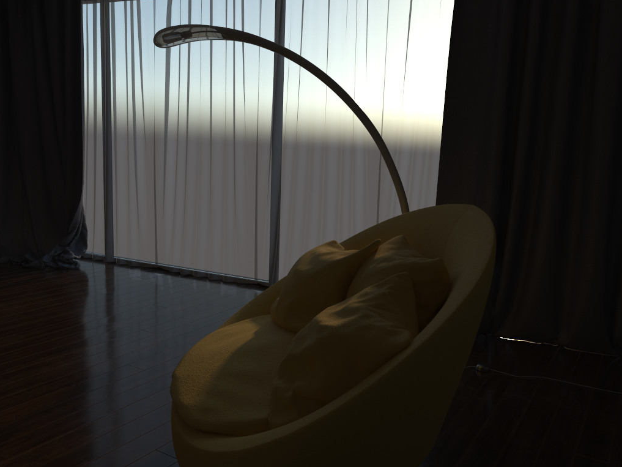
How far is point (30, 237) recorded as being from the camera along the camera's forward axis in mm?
5607

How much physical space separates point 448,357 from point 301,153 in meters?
3.08

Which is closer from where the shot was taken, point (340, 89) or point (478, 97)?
point (340, 89)

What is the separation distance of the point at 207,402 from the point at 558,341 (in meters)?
2.49

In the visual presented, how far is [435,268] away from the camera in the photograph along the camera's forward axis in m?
1.77

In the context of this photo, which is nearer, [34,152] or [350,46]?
[350,46]

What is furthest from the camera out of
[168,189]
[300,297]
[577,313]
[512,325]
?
[168,189]

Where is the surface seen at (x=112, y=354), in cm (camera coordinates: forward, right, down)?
(317, -111, 68)

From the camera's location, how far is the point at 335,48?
406 centimetres

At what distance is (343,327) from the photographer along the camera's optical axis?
156cm

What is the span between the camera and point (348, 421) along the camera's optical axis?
4.35 ft

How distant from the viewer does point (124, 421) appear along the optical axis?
2411 mm

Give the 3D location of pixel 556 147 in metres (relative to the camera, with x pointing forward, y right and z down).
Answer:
(3.06, 1.46, -0.51)

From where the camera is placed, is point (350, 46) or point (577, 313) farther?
point (350, 46)

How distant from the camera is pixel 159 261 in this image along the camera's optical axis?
17.0 feet

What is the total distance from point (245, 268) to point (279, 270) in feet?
1.11

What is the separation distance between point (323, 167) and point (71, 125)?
2540mm

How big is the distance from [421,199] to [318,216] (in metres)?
0.88

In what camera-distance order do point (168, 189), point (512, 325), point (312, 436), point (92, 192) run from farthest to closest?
1. point (92, 192)
2. point (168, 189)
3. point (512, 325)
4. point (312, 436)

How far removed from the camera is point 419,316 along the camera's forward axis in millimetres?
1840

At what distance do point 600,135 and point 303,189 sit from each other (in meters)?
2.26

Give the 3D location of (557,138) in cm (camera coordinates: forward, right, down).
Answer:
(305, 146, -57)

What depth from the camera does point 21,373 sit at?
2.90 m
